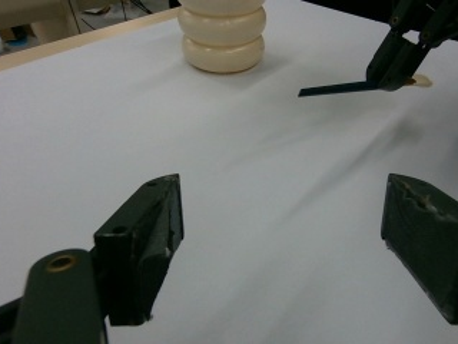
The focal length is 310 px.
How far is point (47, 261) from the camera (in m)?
0.065
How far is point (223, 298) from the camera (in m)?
0.182
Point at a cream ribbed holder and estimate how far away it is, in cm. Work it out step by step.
Location: (222, 25)
Edge pixels: (183, 36), (261, 36)
Apparent span = 261 - 183 = 78 px
Real span ≈ 8.9 cm
Distance from the camera = focal length · real span / apparent span = 310 · 8.9 / 78 = 35.4 cm
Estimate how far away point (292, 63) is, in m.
0.405
